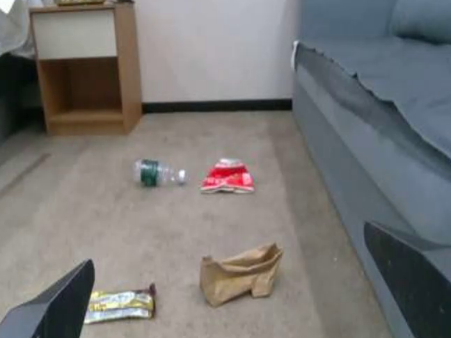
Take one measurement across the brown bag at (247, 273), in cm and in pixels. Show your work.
Physical size ≈ 16.4 cm
Edges: (199, 284), (277, 268)
Size in the image = √((277 − 199)² + (284 − 268)²) = 80 px
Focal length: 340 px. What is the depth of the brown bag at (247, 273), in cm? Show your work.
Depth = focal length × physical size / size in the image = 340 × 16.4 / 80 = 69.7 cm
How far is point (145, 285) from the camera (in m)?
0.741
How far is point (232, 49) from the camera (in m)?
1.761
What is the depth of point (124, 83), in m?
1.583
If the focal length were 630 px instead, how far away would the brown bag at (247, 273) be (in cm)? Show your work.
Depth = focal length × physical size / size in the image = 630 × 16.4 / 80 = 129.2 cm
